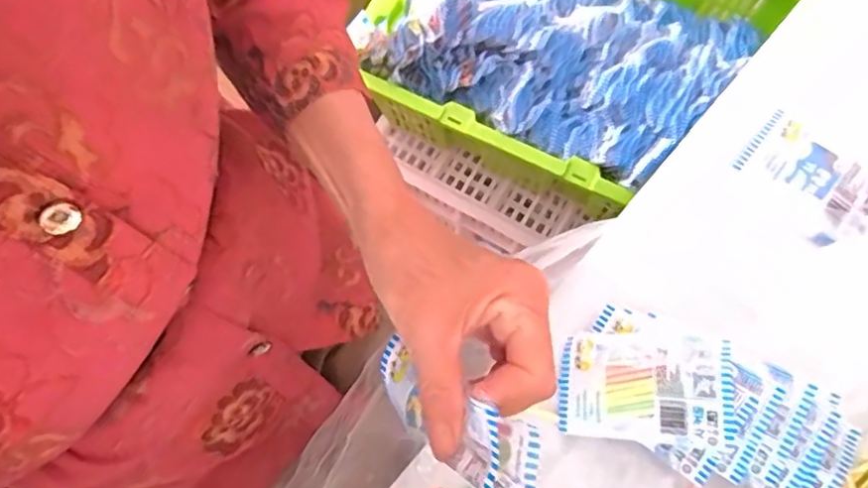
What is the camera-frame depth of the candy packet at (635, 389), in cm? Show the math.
Edge pixels: (556, 389), (733, 395)
Actual size across the view ≈ 10.9 cm
Apparent size = √((733 - 556)² + (395 - 389)²) = 177 px
Focal length ≈ 600 px
Depth = focal length · actual size / apparent size = 600 · 10.9 / 177 = 36.9 cm
